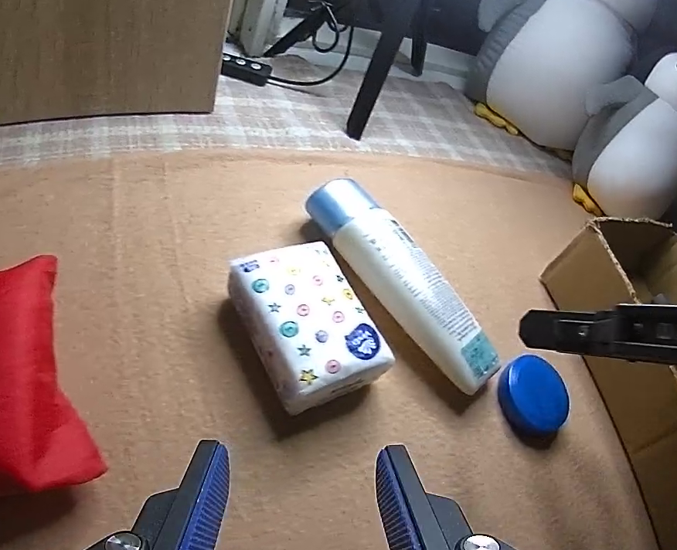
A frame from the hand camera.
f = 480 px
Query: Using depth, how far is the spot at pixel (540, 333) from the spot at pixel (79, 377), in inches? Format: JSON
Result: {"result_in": 8.3}
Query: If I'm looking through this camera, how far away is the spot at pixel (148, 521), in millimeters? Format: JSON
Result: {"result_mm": 79}
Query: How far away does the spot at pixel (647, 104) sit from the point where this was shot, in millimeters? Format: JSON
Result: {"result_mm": 363}
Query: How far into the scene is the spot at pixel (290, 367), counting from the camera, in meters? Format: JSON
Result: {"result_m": 0.195}
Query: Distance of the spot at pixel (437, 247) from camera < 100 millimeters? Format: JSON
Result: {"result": false}
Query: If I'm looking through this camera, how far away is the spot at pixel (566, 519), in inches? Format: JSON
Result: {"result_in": 8.7}
